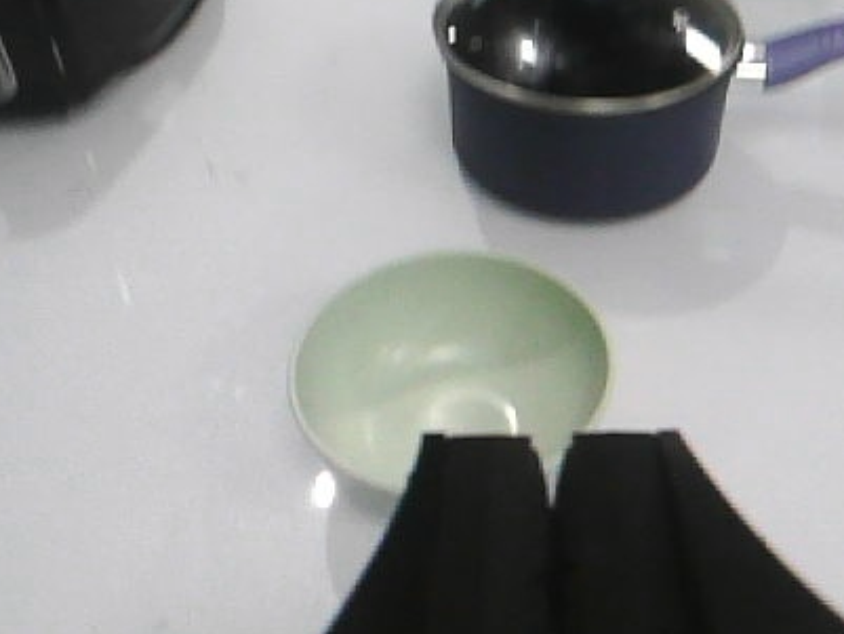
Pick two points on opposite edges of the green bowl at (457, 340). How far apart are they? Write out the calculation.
Real size ≈ 13.5 cm
Opposite edges: (294, 397), (603, 334)
Apparent size = sqrt((603 - 294)^2 + (397 - 334)^2) = 315 px
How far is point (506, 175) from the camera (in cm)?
57.8
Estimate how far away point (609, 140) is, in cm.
53.8
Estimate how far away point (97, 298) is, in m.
0.536
